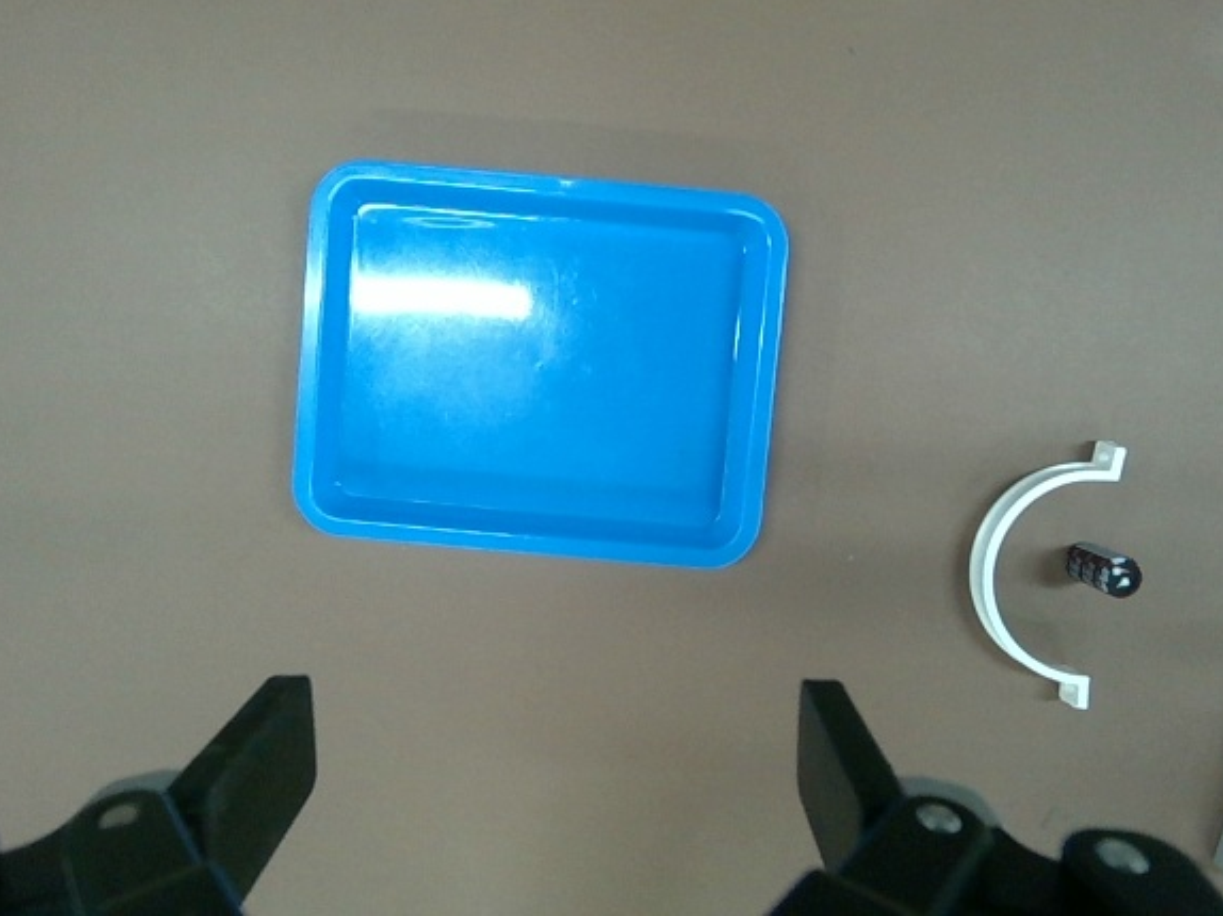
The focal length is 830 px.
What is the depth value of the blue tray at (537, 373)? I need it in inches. About 23.9 in.
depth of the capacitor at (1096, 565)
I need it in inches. About 23.1 in.
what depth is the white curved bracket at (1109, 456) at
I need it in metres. About 0.598 m.
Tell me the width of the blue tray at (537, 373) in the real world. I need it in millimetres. About 331 mm.
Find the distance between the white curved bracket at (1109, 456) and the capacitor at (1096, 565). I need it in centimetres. About 8.0 cm.
